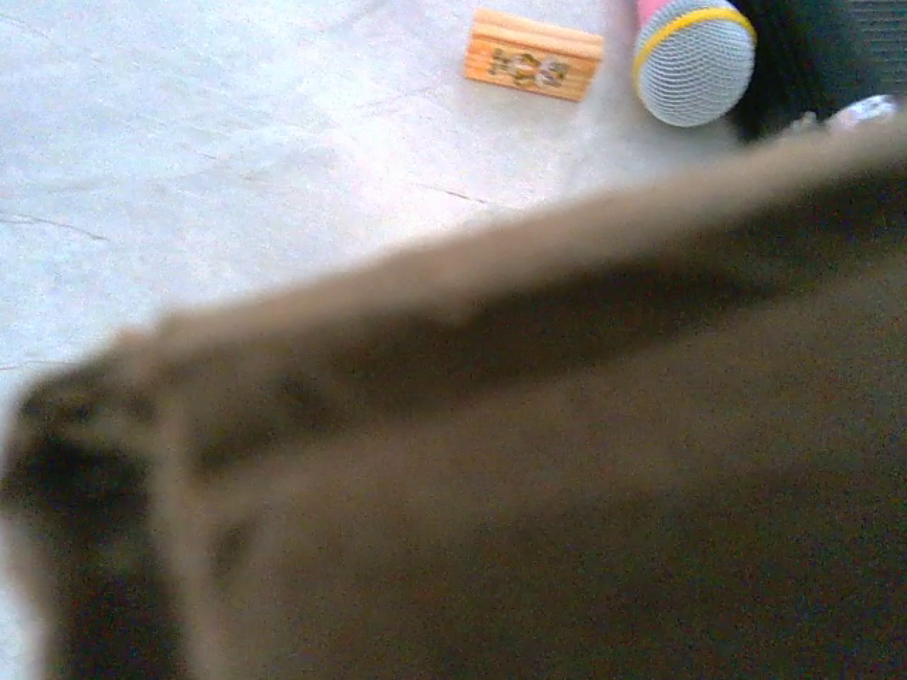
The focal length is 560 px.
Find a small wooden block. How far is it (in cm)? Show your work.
Location: (517, 53)
Opposite edges: (470, 42), (596, 71)
Apparent size = sqrt((596 - 470)**2 + (71 - 42)**2) = 129 px
True size ~ 5.9 cm
Distance = focal length * true size / apparent size = 560 * 5.9 / 129 = 25.6 cm
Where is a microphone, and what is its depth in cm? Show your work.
Location: (695, 55)
Opposite edges: (634, 63), (753, 63)
Apparent size = 753 - 634 = 119 px
True size ~ 5.0 cm
Distance = focal length * true size / apparent size = 560 * 5.0 / 119 = 23.5 cm
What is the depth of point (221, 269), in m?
0.226
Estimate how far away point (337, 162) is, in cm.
24.7
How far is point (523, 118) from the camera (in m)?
0.267
